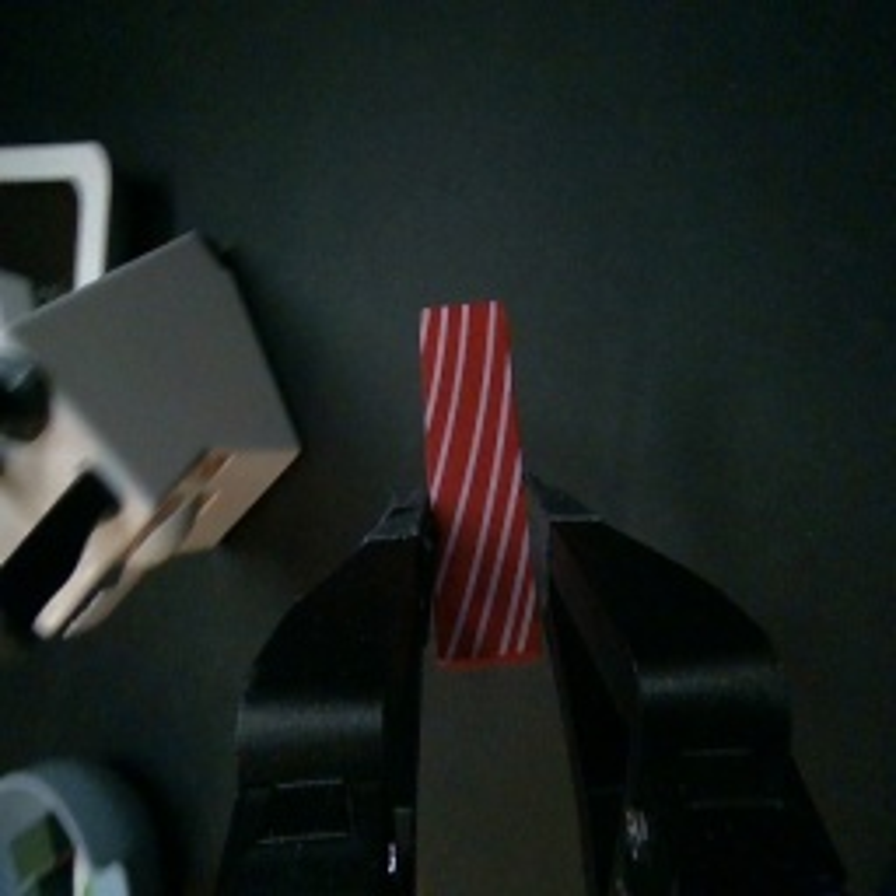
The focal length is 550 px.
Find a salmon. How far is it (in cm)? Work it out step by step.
Pixel: (477, 477)
Edge pixels: (427, 487), (524, 481)
Apparent size = sqrt((524 - 427)^2 + (487 - 481)^2) = 97 px
Physical size ≈ 2.3 cm
Distance = focal length * physical size / apparent size = 550 * 2.3 / 97 = 13.0 cm
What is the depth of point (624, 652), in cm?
7.6
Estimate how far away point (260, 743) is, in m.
0.071
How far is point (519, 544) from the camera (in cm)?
12.9
